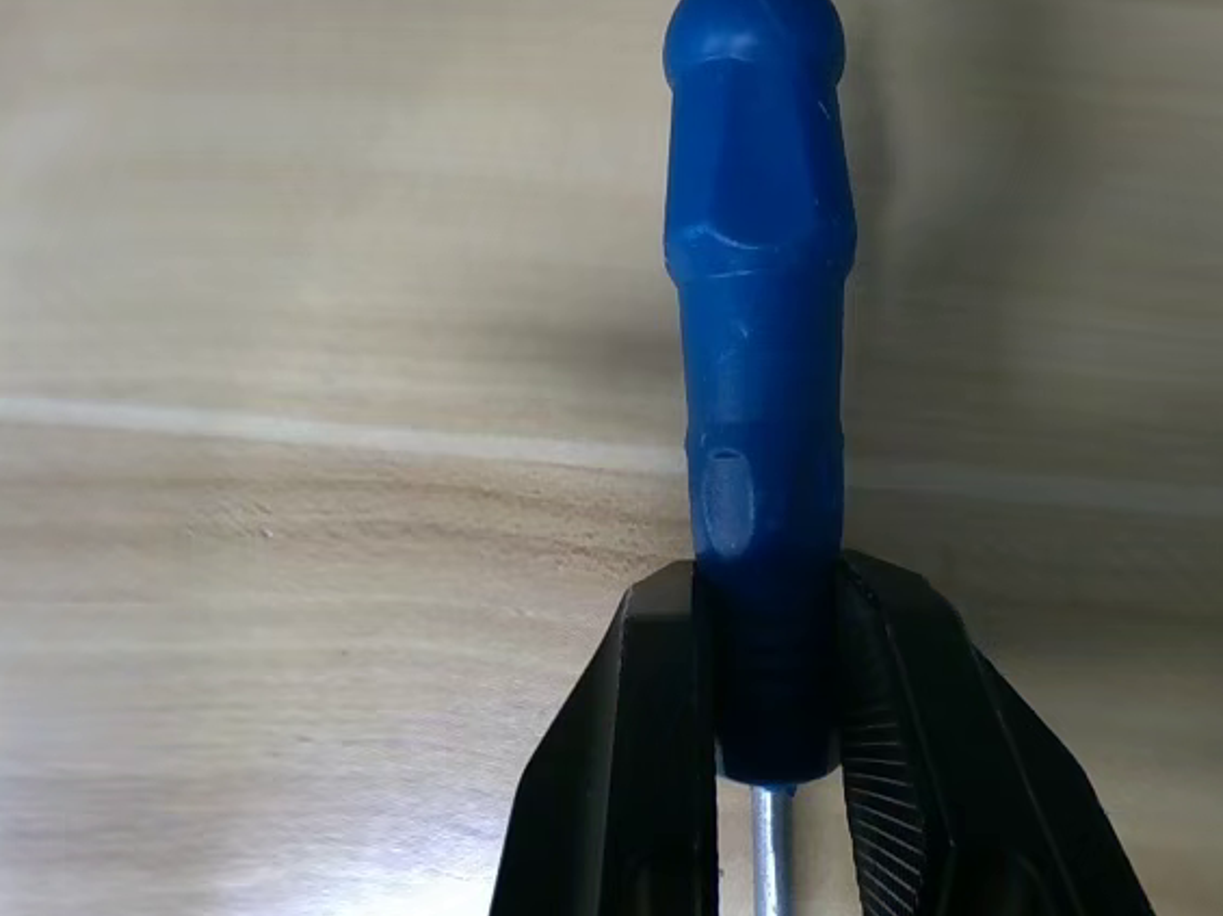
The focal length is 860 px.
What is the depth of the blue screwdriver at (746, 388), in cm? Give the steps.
Physical size ≈ 1.6 cm
Edge pixels: (687, 388), (840, 388)
Size in the image = 840 − 687 = 153 px
Depth = focal length × physical size ÷ size in the image = 860 × 1.6 ÷ 153 = 9.0 cm
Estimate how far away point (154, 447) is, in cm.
12.7
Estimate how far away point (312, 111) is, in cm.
12.8
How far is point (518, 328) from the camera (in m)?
0.127
